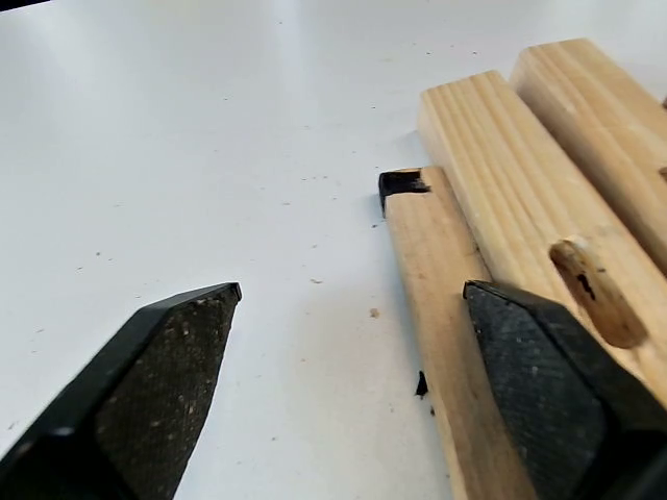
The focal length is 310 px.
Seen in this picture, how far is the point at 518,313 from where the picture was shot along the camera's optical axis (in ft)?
0.227

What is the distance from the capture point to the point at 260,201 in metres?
0.158

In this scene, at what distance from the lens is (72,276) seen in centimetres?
13.9

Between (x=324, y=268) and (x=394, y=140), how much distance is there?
9.6 centimetres

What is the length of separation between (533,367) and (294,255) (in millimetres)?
97

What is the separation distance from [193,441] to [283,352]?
44mm

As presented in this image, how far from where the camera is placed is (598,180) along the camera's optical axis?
0.117 meters

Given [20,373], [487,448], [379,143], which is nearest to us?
[487,448]

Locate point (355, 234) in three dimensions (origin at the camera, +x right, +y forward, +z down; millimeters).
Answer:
(6, 141, -16)

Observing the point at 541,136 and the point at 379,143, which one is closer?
the point at 541,136

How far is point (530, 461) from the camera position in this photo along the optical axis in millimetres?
65

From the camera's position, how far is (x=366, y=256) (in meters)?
0.134

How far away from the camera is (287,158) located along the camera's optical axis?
0.177 m

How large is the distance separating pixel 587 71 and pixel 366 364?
0.163 m

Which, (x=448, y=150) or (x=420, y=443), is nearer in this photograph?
(x=420, y=443)

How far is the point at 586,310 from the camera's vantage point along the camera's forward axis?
91 millimetres

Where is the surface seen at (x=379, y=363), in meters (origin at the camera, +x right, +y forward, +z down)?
(0.013, 0.108, 0.032)

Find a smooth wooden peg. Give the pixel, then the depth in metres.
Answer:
(589, 292), 0.091 metres
